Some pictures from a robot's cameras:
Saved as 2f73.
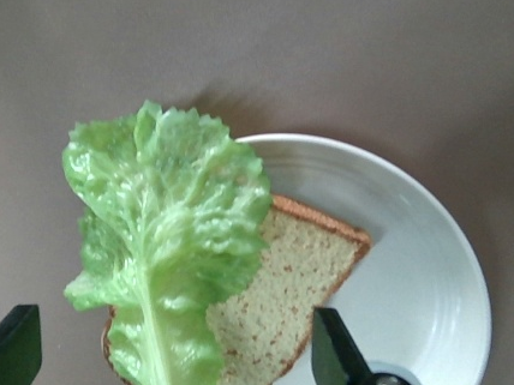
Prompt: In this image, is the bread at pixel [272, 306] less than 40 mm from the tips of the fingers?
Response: No

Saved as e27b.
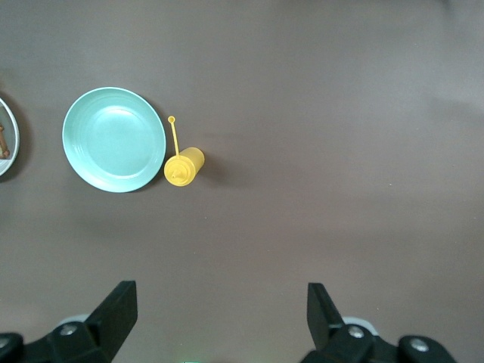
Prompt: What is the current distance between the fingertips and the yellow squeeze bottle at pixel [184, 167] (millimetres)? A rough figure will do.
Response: Estimated at 290 mm.

